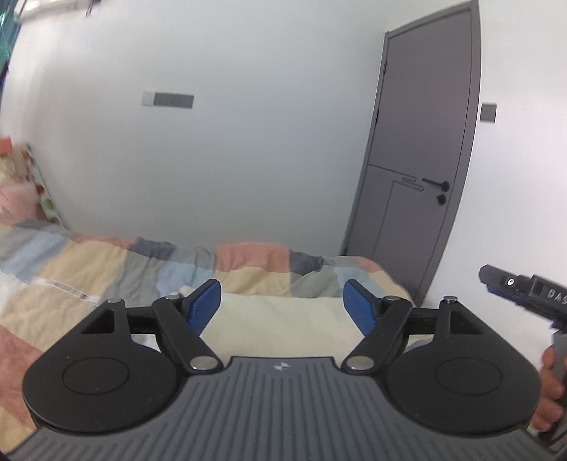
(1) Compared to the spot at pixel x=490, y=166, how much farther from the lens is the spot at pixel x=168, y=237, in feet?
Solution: 2.8ft more distance.
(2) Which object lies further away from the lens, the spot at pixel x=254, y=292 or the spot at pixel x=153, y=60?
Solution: Looks like the spot at pixel x=153, y=60.
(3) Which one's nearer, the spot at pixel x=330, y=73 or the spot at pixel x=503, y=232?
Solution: The spot at pixel x=503, y=232 is nearer the lens.
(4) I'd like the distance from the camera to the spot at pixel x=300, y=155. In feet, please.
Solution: Roughly 5.7ft from the viewpoint.
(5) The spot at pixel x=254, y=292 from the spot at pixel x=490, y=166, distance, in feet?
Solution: It comes to 3.4ft.
